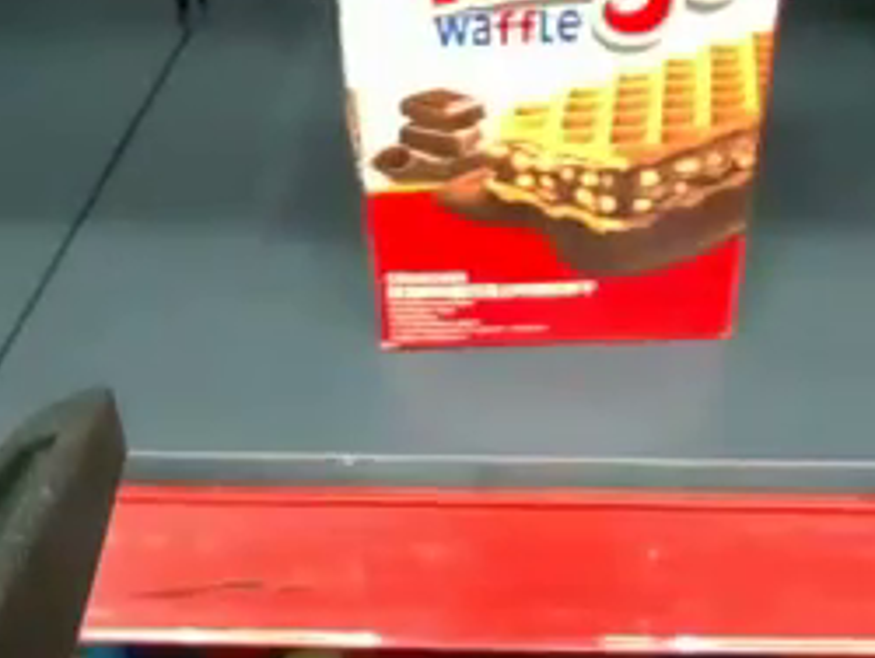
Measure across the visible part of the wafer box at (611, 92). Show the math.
Actual span ≈ 10.9 cm
Edges: (348, 92), (764, 92)
Apparent span = 764 − 348 = 416 px
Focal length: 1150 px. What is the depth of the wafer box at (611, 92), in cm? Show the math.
Depth = focal length × actual span ÷ apparent span = 1150 × 10.9 ÷ 416 = 30.1 cm
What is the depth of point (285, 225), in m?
0.387
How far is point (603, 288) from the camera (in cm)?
33.2
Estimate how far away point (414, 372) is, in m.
0.330
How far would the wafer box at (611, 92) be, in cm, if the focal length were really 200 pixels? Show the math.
Depth = focal length × actual span ÷ apparent span = 200 × 10.9 ÷ 416 = 5.2 cm
